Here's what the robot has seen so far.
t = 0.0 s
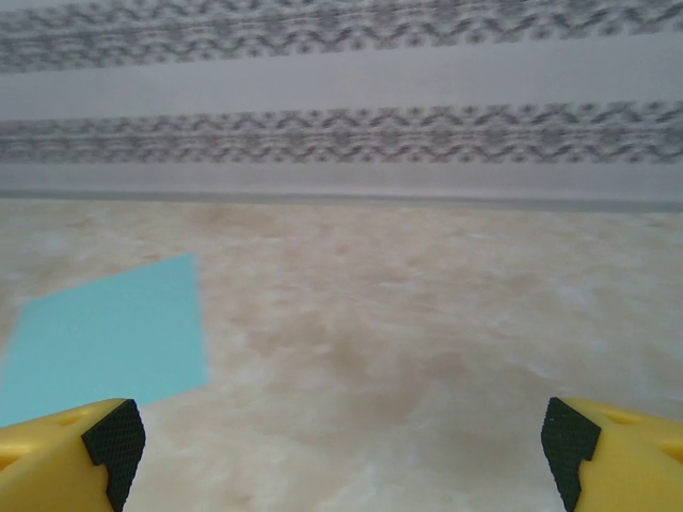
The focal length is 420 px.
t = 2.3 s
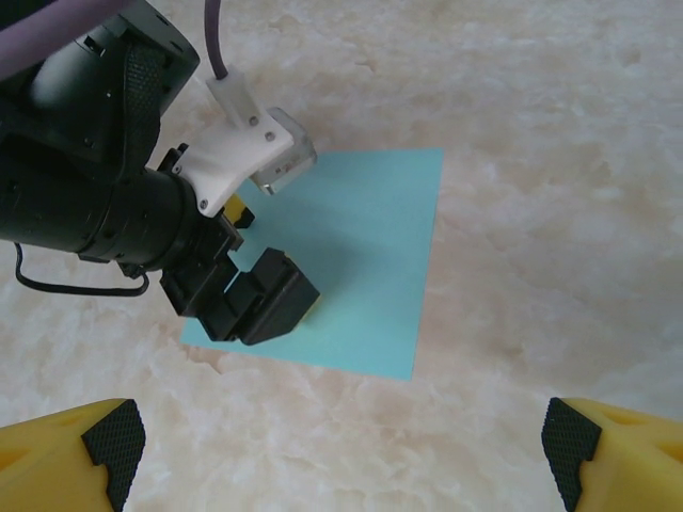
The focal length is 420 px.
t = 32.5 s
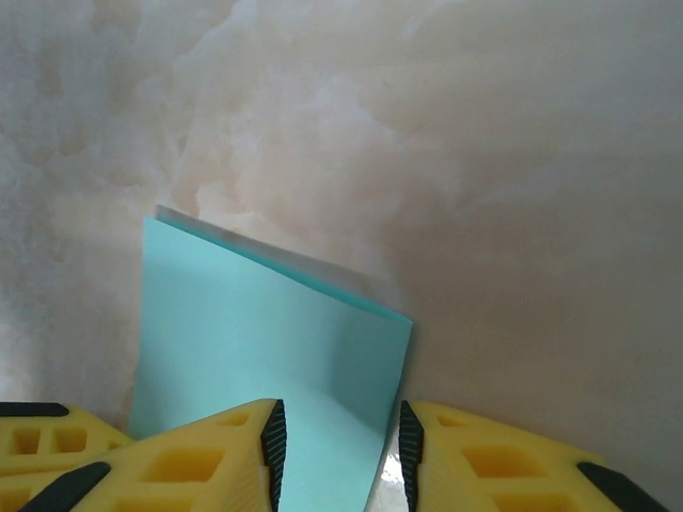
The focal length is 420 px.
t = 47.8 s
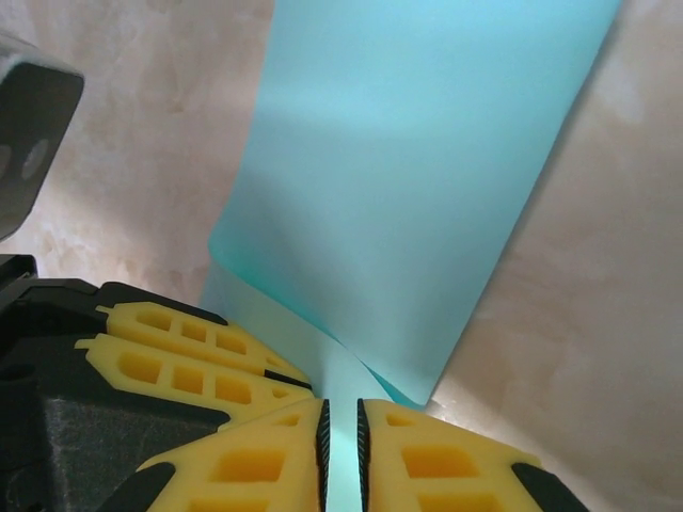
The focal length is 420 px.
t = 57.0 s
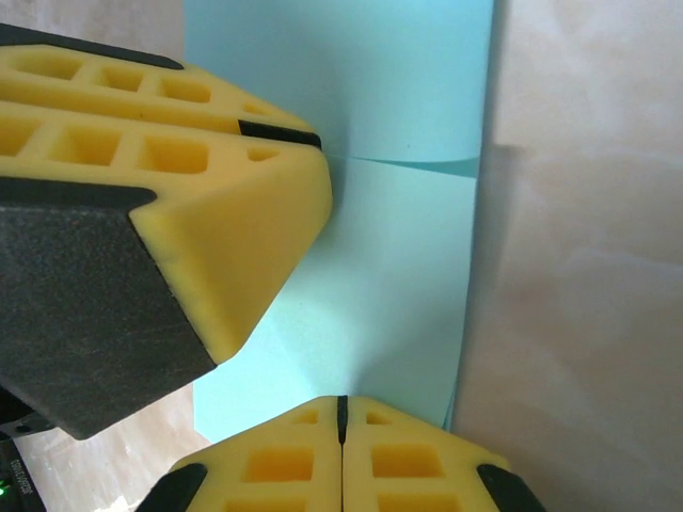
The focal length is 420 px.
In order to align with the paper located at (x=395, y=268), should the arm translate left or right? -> right
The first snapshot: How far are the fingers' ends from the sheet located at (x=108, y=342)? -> approx. 15.3 inches
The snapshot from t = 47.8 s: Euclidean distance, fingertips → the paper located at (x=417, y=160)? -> approx. 2.6 inches
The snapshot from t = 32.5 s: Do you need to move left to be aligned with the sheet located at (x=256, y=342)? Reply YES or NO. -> YES
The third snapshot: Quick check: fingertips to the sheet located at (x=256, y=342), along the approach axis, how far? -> approx. 1.1 inches
